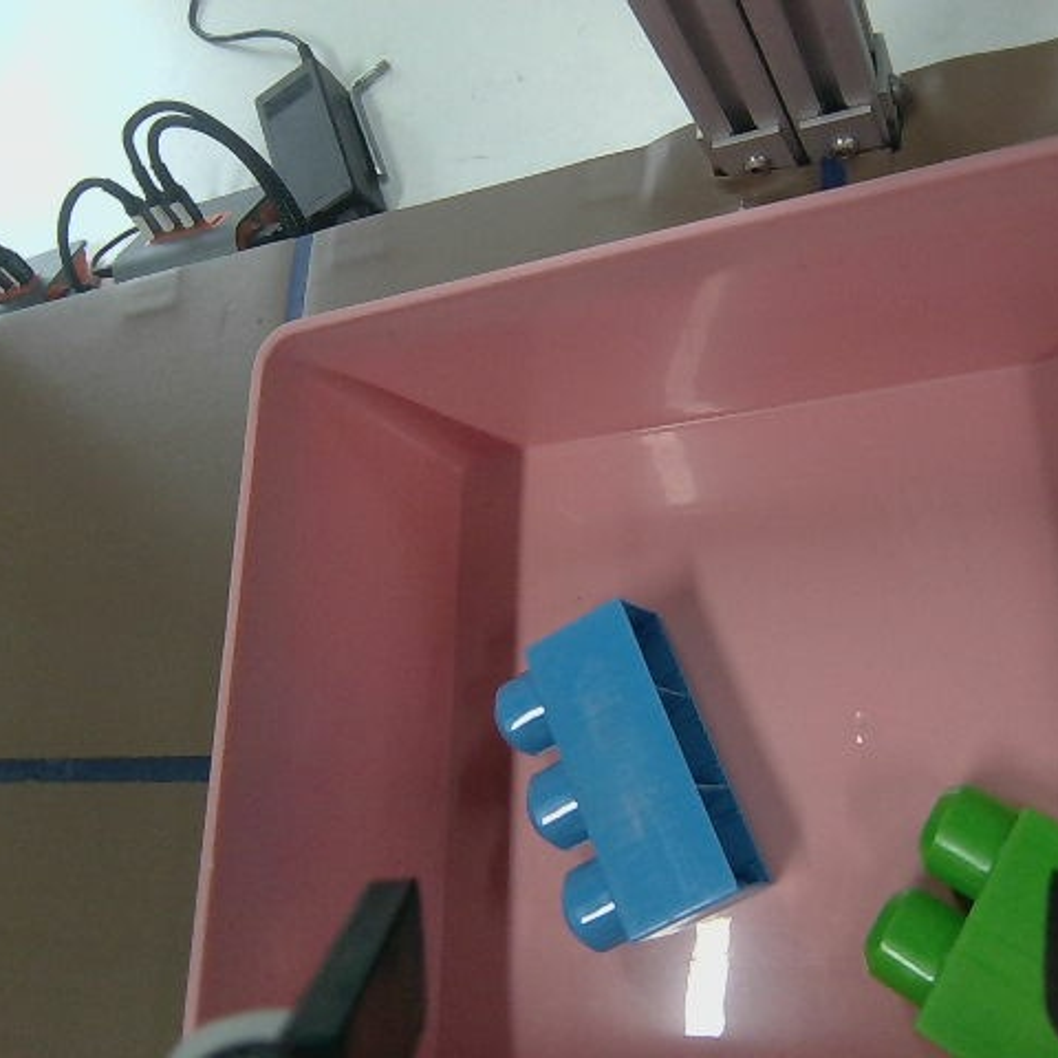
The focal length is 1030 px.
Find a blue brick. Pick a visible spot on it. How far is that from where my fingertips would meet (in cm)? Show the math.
Where the fingertips would meet: at (727, 898), depth ~ 16.0 cm
Blue brick: at (635, 787), depth ~ 30.2 cm
Ahead = object depth - fingertip depth = 30.2 - 16.0 = 14.2 cm
Right of the fingertips ~ -1.7 cm
Down from the fingertips ~ 1.9 cm
Total distance = sqrt(ahead**2 + right**2 + down**2) = sqrt(14.2**2 + (-1.7)**2 + 1.9**2) = 14.4 cm
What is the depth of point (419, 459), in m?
0.375
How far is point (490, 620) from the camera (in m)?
0.376
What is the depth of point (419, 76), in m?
0.586
